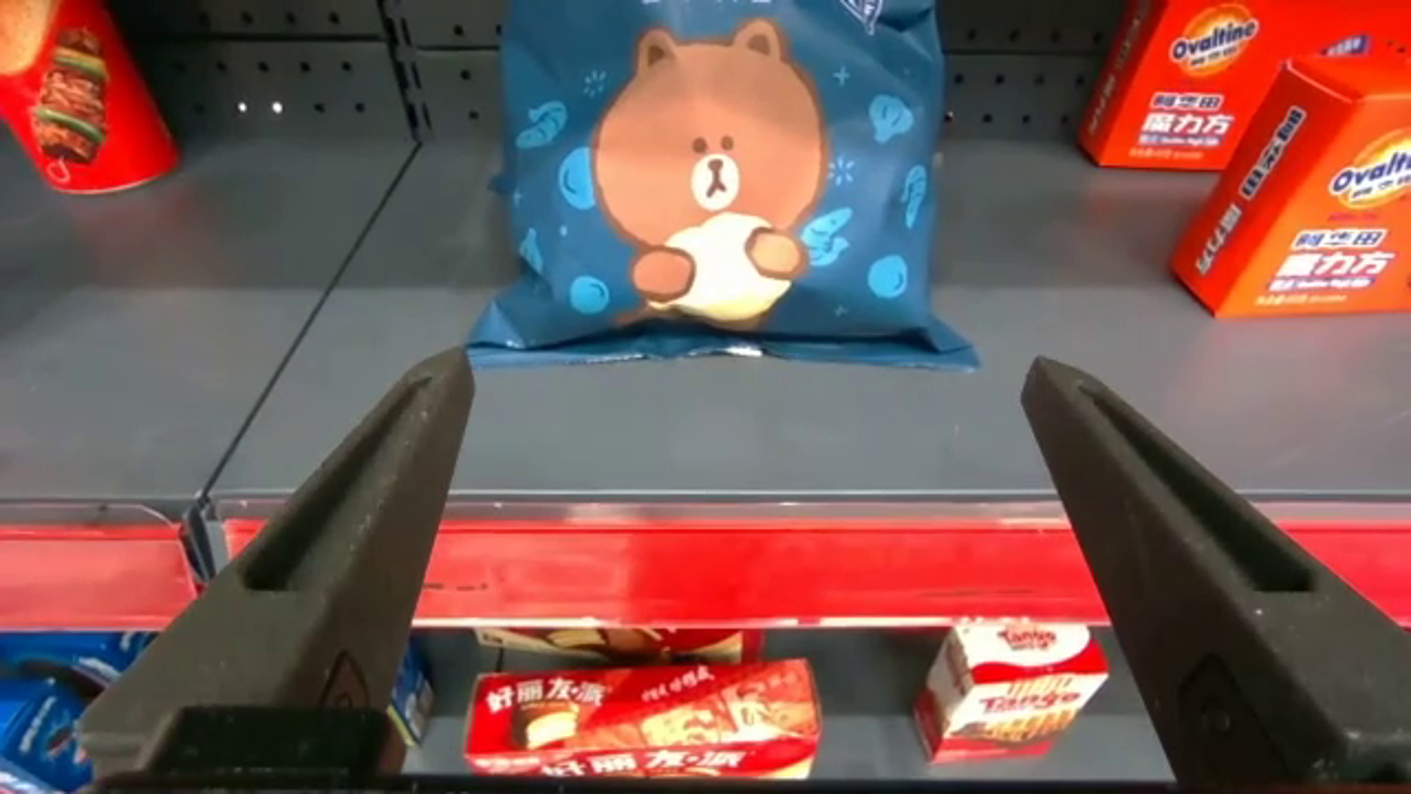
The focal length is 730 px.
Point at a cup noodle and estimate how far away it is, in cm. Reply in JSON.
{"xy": [1017, 676], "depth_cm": 51.2}
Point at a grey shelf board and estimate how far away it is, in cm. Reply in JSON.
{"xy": [1275, 393], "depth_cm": 29.9}
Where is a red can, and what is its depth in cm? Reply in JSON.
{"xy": [80, 113], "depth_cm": 37.9}
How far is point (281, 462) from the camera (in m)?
0.263
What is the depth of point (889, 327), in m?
0.305
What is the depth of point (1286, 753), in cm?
6.9
